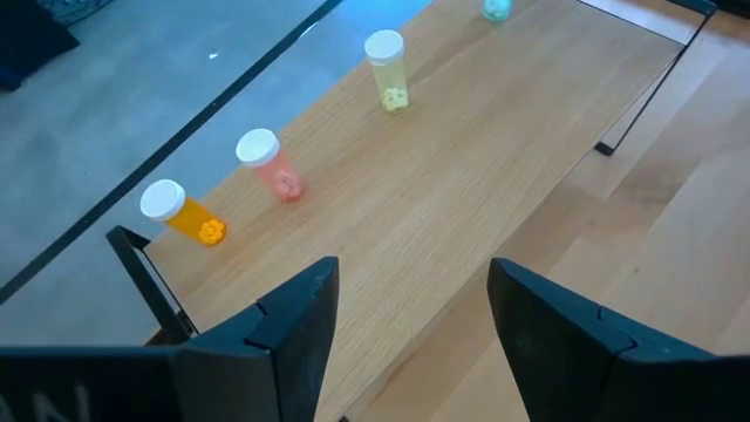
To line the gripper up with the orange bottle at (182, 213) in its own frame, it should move 0.138 metres to the left and 0.028 metres down.
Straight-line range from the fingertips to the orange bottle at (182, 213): 0.195 metres.
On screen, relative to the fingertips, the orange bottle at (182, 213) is higher.
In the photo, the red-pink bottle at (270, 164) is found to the left of the gripper.
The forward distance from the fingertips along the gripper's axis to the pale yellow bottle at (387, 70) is 0.190 metres.
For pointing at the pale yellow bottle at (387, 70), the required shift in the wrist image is up.
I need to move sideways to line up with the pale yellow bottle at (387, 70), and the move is 0.004 metres to the left.
